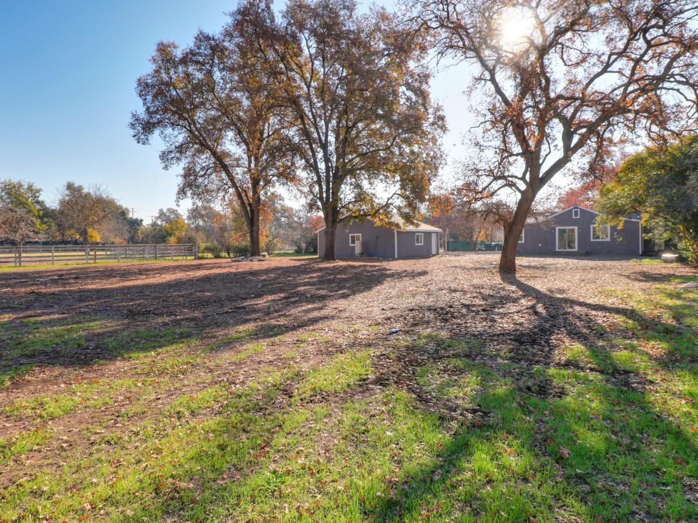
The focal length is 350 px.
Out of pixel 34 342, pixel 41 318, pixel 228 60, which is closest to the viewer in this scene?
pixel 34 342

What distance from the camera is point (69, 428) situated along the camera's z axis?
146 inches

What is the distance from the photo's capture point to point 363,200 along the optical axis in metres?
22.6

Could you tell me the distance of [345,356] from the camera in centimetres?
565

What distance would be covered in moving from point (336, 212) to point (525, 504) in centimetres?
2134

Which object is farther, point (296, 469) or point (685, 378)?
point (685, 378)

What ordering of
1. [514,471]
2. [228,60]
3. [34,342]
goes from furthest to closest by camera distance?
1. [228,60]
2. [34,342]
3. [514,471]

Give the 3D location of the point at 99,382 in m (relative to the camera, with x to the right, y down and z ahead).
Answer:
(-3.51, 1.71, 4.81)

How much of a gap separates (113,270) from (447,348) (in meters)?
20.3

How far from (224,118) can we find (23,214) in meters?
20.3

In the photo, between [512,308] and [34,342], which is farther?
[512,308]

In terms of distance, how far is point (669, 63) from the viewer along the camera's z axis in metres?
12.7

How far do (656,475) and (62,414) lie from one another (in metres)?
5.98

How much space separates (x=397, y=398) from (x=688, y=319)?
268 inches

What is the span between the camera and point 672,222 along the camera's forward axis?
1576cm

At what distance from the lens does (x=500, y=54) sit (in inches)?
573

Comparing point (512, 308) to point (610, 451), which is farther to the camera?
point (512, 308)

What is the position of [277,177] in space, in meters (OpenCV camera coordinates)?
(-5.01, -5.84, 24.15)

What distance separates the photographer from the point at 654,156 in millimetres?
14587

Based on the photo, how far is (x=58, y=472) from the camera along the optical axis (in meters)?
3.00

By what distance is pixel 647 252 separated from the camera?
28299 millimetres

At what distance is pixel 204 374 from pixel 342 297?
6.23 meters

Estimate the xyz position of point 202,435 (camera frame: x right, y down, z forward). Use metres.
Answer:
(-1.51, 1.79, 3.54)
